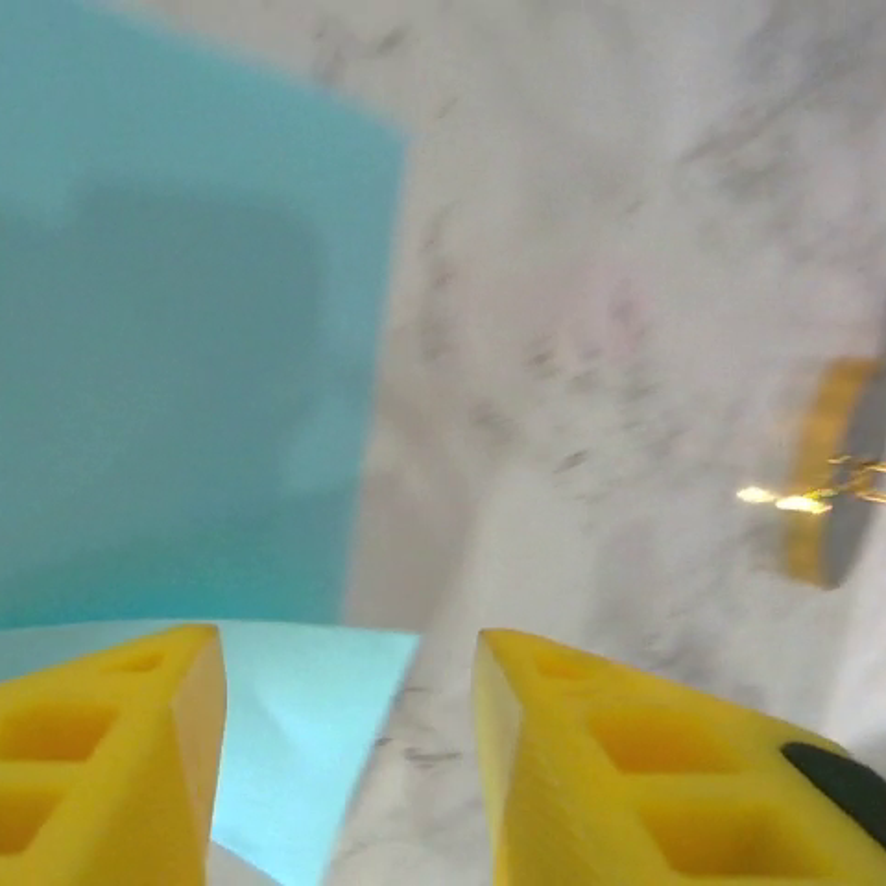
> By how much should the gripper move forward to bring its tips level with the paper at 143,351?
Roughly 2.3 in ahead of the tips.
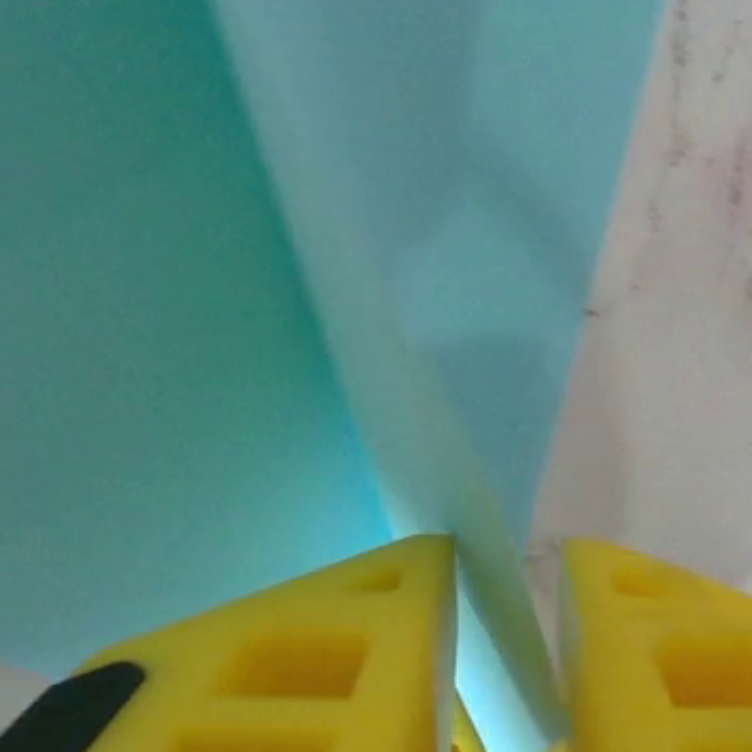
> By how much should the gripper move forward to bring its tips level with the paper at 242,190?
Roughly 0.9 in ahead of the tips.
